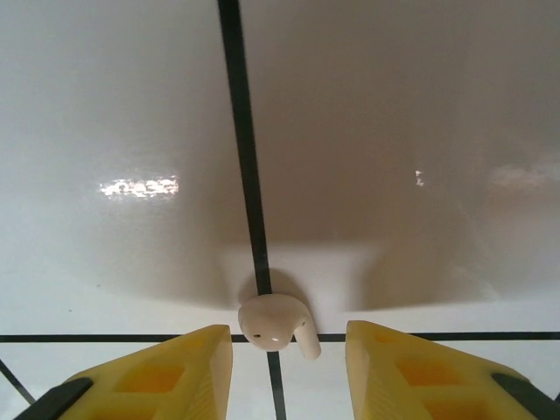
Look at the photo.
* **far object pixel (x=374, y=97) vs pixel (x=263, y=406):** pixel (x=263, y=406)
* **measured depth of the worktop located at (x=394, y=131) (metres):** 0.071
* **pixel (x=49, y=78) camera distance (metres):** 0.068
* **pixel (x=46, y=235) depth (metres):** 0.091
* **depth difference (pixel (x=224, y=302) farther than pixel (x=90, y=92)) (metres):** 0.032
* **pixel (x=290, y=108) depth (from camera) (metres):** 0.069
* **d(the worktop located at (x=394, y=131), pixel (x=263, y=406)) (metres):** 0.115
